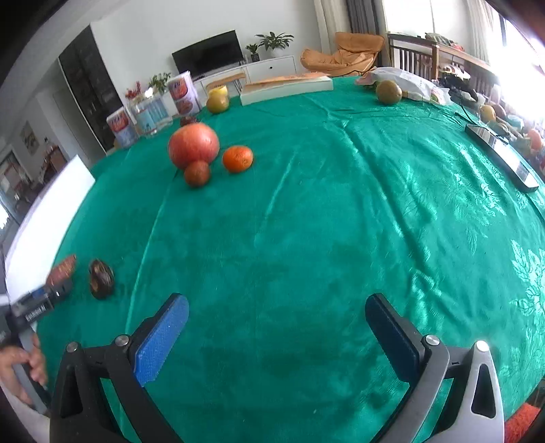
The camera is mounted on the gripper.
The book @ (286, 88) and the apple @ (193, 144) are 29.7 cm apart.
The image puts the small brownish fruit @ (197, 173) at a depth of 22.2 cm.
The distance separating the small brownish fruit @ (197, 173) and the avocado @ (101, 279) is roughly 15.9 cm.
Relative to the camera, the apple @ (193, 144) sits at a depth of 23.0 cm.
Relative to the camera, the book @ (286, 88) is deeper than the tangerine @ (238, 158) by 16.8 cm.
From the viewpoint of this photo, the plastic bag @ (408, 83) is 28.4 cm away.
